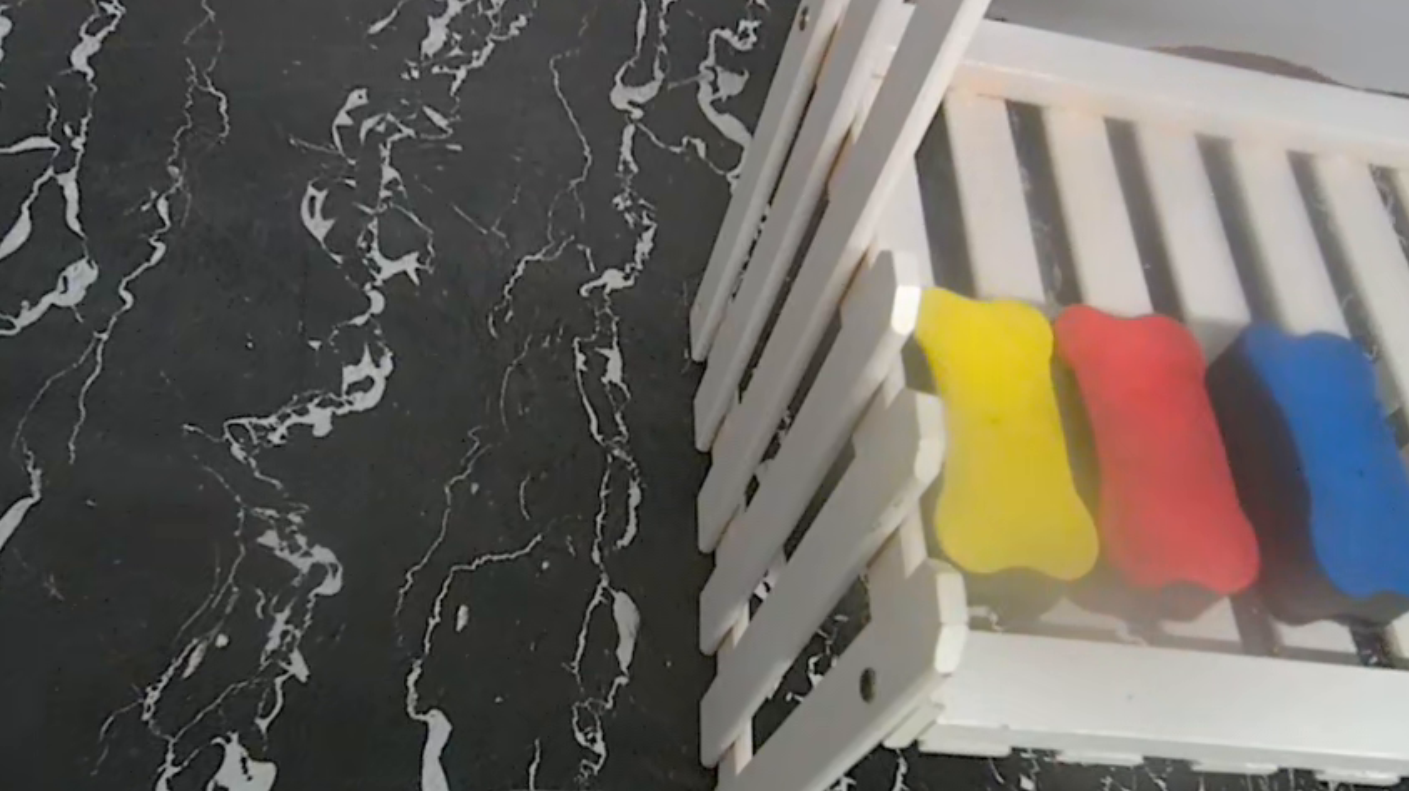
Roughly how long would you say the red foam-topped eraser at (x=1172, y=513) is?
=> 6.5 cm
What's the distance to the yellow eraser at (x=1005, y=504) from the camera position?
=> 23.8 cm
